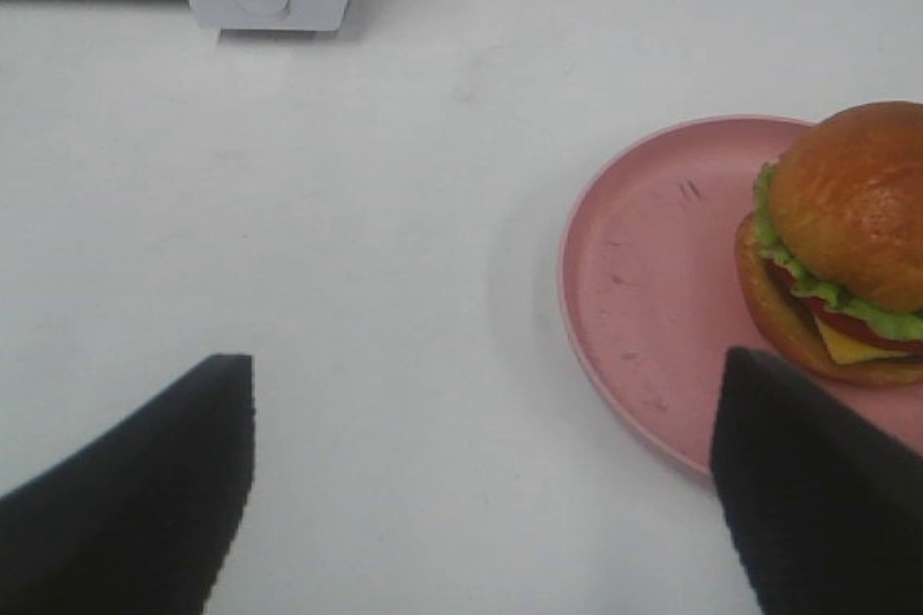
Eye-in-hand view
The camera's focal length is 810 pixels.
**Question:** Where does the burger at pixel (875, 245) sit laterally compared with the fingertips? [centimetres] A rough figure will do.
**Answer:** 14 cm right.

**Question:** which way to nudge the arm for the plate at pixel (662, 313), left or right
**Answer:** Right.

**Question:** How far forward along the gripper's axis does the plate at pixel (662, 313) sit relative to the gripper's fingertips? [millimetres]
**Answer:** 234 mm.

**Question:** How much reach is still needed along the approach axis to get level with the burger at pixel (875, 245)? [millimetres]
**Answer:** 157 mm.

